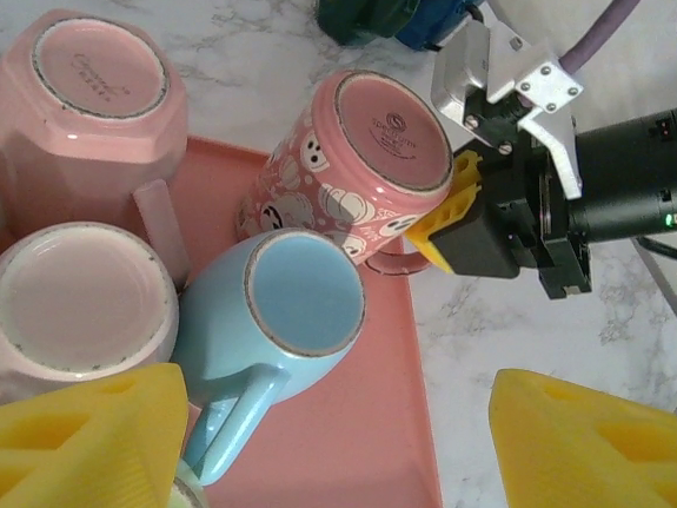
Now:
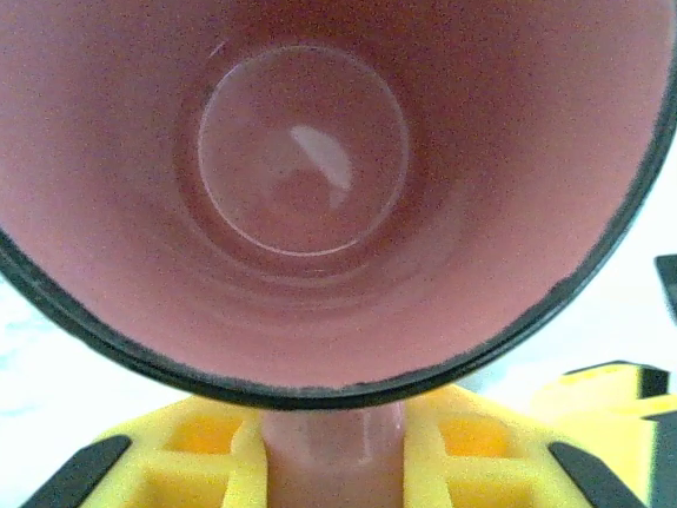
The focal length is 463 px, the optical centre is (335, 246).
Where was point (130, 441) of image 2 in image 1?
moved
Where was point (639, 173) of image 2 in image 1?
moved
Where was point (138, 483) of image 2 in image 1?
on the gripper
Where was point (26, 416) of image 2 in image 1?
[234, 89]
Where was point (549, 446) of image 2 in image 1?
moved
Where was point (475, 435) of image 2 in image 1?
moved
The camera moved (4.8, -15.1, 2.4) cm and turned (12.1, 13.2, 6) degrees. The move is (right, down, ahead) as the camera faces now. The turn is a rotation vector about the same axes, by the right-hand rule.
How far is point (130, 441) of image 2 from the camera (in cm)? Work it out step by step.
In image 1: it moved, so can't triangulate
Depth by eye ≈ 6.3 cm
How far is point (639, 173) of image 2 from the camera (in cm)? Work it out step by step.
In image 1: it moved, so can't triangulate
Depth by eye ≈ 5.5 cm
